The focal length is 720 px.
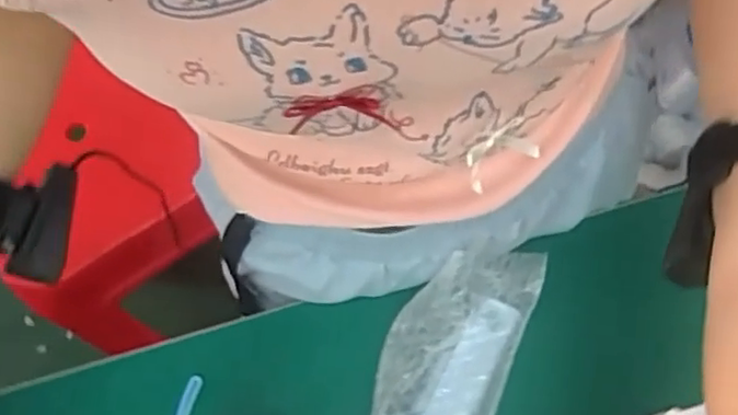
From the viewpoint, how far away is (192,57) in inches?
9.47

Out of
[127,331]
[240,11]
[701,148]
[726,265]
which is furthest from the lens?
[127,331]

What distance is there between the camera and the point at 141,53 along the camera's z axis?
0.783ft

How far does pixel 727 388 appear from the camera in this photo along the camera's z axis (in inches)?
10.89

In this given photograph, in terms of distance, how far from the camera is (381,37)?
0.235 meters

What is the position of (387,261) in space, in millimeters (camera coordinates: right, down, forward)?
(13, 35, 463)

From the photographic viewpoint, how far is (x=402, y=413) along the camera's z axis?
442 mm

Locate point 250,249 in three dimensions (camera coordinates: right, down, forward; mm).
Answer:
(-76, 28, 477)

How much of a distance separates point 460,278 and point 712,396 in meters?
0.185

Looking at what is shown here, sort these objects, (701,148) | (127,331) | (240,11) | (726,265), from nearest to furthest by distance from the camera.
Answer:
1. (240,11)
2. (726,265)
3. (701,148)
4. (127,331)

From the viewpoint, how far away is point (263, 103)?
259mm

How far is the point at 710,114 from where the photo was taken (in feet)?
1.115

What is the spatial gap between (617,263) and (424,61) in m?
0.322

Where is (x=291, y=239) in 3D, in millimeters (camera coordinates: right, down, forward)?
(-48, 21, 467)

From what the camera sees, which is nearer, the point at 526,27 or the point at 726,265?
the point at 526,27

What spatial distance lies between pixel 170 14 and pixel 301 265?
0.886ft

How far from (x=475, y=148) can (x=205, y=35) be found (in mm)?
149

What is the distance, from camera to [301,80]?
0.248 meters

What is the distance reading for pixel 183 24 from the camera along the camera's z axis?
230mm

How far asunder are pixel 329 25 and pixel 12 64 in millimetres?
244

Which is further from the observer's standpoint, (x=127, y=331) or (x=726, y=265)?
(x=127, y=331)

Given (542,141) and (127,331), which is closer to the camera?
(542,141)

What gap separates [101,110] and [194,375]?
0.191 metres
